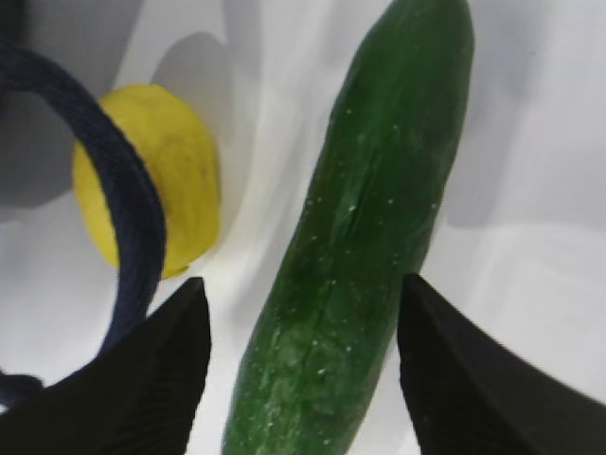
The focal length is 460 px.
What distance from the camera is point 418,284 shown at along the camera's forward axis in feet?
0.359

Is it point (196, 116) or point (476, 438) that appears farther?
point (196, 116)

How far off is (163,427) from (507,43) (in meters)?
0.156

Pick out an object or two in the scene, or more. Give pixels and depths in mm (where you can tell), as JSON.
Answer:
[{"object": "lemon", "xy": [175, 161], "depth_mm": 186}, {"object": "cucumber", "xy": [379, 190]}]

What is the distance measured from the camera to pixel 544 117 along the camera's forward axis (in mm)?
157

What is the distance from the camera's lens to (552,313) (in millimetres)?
158

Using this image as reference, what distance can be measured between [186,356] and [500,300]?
0.114 metres

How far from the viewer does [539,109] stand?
0.158m

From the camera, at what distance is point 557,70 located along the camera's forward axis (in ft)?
0.512

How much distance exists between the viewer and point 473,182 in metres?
0.166

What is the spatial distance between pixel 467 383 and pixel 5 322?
28.5cm

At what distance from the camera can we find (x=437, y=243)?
0.171 meters

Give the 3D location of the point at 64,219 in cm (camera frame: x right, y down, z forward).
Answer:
(-12.9, 0.5, 25.0)

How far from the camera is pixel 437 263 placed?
0.562 feet

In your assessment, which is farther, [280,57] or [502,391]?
[280,57]

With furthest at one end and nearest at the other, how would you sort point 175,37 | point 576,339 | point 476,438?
point 175,37 > point 576,339 > point 476,438

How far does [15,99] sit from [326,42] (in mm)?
182

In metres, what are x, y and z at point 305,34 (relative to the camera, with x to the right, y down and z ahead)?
(0.000, -0.071, 0.190)
